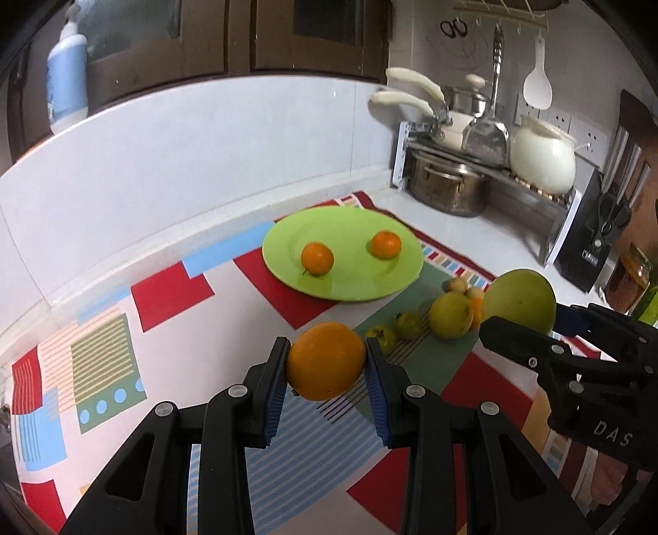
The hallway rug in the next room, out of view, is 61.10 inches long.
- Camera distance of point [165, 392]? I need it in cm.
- 18.8 cm
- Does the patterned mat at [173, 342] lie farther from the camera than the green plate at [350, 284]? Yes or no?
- No
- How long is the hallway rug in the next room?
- 61.10 inches
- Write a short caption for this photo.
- Robot gripper holding an orange fruit over a kitchen counter
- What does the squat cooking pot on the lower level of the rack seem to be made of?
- Metal
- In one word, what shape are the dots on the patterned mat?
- Round
